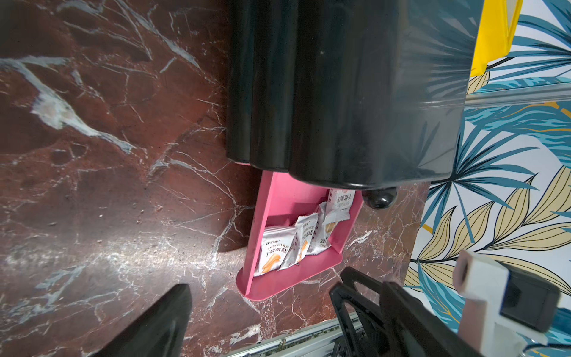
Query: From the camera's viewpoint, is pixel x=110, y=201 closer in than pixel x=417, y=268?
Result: yes
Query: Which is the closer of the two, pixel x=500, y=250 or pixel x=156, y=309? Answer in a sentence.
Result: Of pixel x=500, y=250 and pixel x=156, y=309, the one in front from the camera's view is pixel x=156, y=309.
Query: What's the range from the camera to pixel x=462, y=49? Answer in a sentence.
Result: In this image, the depth of pixel x=462, y=49 is roughly 6.5 in.
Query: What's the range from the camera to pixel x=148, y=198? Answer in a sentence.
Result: From the lens, pixel x=148, y=198 is about 8.1 in away.
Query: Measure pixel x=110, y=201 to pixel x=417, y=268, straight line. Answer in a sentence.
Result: The direct distance between pixel x=110, y=201 and pixel x=417, y=268 works out to 35.5 in.
